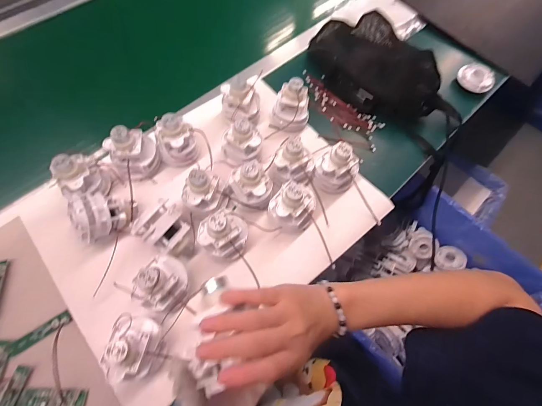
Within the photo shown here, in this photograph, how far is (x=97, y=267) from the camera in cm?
43.0

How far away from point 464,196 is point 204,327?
4.065 feet

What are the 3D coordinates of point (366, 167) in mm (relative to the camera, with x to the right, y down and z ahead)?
(188, -70, 571)

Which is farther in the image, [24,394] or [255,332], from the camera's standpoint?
[24,394]

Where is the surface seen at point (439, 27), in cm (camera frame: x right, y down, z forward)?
(38.3, -40.0, 65.9)

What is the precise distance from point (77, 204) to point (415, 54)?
58.5 cm

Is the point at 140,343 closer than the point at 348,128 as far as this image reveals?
Yes

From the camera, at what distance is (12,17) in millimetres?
657

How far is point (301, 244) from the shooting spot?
0.460 meters

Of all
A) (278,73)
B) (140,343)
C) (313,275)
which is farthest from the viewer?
(278,73)

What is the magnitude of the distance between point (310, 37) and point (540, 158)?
1.557 meters

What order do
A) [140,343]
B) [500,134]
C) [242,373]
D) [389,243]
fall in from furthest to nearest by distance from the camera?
[500,134] → [389,243] → [140,343] → [242,373]

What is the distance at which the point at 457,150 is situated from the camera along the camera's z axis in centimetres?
158.5

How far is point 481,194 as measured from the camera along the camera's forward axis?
1129 millimetres

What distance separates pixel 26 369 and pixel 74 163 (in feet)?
0.902

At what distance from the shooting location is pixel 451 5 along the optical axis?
68.3cm

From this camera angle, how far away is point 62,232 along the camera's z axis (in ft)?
1.402

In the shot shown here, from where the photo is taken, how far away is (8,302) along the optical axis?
0.409 m

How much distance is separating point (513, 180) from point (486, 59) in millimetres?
1209

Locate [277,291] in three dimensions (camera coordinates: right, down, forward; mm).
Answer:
(6, 77, 252)

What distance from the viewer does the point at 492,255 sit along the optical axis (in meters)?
0.681

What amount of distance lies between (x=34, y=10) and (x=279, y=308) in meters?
0.899

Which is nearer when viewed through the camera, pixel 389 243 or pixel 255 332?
pixel 255 332
